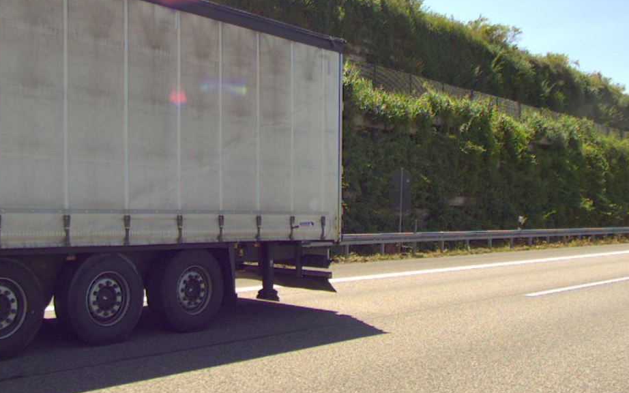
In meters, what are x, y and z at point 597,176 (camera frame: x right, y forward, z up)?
(17.77, 48.22, 1.18)

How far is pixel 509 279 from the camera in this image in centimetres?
1569

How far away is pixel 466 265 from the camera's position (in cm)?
1957

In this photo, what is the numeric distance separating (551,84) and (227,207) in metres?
52.9

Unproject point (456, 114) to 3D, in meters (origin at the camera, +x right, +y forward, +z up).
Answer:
(6.67, 35.04, 3.81)

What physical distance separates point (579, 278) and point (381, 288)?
569cm

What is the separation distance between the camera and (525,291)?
1348cm

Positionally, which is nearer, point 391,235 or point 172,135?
point 172,135

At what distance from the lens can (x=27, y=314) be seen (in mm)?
6507

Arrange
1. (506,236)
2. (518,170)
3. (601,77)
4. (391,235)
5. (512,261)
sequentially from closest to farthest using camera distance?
(512,261)
(391,235)
(506,236)
(518,170)
(601,77)

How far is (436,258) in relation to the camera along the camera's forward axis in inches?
858

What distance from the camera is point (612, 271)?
60.7 feet

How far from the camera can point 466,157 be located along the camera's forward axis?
34.8 m

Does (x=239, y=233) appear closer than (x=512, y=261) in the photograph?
Yes

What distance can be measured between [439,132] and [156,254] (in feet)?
85.7

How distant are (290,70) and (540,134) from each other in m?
34.7

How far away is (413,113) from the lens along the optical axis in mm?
31075

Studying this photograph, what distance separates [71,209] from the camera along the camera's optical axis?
688cm

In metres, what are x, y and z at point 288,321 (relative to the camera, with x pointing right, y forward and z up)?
(-0.36, 9.13, -1.60)

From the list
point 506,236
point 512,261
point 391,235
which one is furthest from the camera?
point 506,236

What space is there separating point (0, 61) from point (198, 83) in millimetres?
2636

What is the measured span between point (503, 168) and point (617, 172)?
56.8ft

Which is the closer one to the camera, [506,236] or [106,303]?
[106,303]
